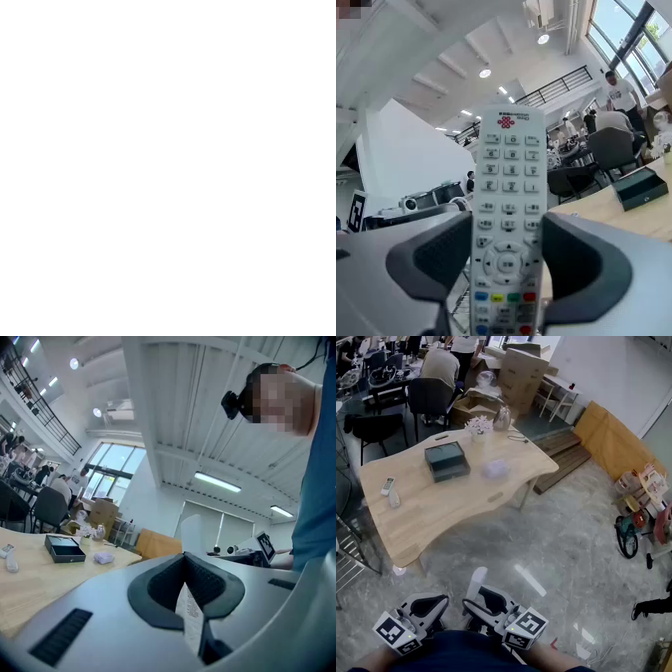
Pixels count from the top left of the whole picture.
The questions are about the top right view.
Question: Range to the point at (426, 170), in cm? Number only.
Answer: 296.0

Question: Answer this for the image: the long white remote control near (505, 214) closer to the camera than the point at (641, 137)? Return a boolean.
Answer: True

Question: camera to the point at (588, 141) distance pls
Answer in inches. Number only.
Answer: 55.3

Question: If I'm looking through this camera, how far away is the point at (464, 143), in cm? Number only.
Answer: 719.9

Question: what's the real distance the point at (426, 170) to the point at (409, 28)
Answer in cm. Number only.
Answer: 255.0

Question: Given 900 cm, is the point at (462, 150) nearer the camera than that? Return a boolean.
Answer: True

